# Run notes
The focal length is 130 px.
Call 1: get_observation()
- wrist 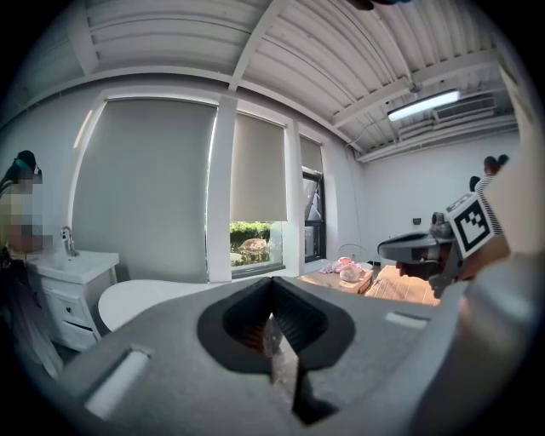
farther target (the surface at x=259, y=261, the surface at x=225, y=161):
The surface at x=259, y=261.
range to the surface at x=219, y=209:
1137mm.
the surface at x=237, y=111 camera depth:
1411mm.
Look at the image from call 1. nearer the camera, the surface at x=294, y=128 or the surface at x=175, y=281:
The surface at x=175, y=281.
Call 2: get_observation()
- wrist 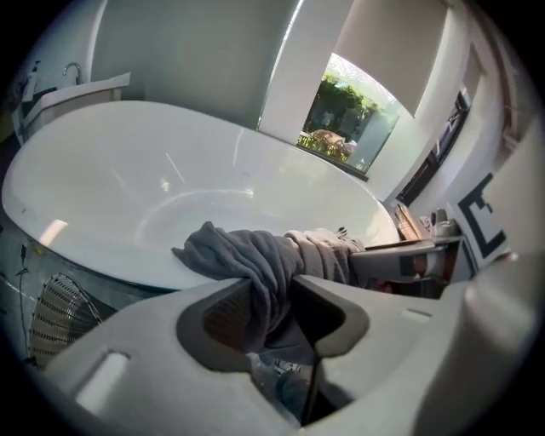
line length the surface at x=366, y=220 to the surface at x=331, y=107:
840mm.
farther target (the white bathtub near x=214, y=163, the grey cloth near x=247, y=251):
The white bathtub.
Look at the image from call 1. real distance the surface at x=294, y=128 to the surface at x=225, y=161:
1174mm.
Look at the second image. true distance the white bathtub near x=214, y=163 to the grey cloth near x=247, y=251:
614mm.
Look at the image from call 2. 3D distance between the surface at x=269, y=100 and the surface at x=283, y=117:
100mm.
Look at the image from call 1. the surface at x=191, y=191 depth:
1151mm.
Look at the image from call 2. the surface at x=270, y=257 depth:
104mm.
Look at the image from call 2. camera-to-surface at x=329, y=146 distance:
946mm.
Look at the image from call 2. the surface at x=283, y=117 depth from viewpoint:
518mm.
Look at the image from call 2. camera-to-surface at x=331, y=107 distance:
727mm.
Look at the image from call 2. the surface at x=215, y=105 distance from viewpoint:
572mm.
